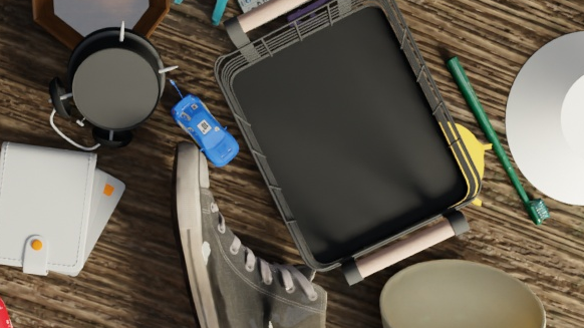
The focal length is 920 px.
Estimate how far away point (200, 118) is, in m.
0.837
